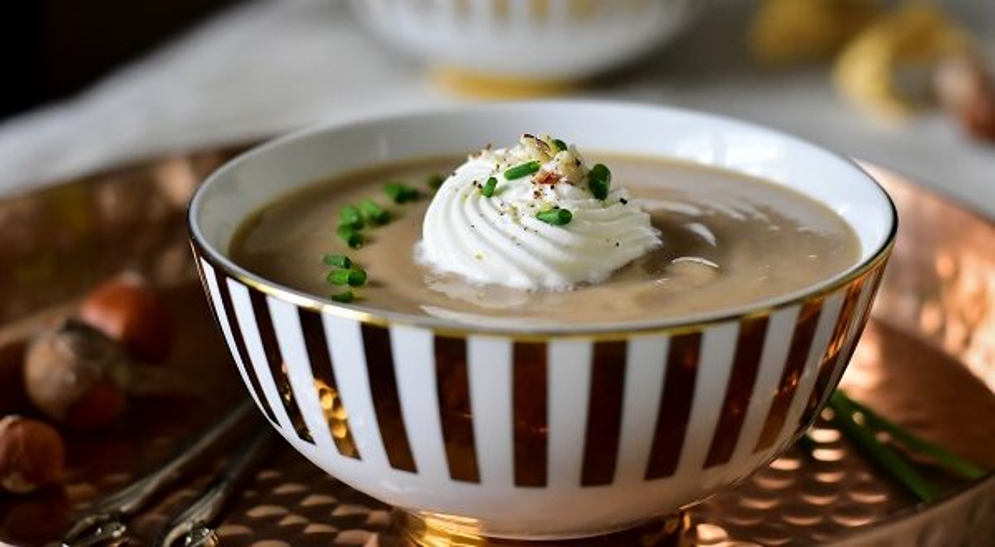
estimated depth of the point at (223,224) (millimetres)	404
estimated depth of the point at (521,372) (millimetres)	340
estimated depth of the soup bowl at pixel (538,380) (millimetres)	340
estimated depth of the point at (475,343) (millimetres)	338
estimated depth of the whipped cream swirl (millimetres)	380
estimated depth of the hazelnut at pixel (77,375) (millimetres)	433
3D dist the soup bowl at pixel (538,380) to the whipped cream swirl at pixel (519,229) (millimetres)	48
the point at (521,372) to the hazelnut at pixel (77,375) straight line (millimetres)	131
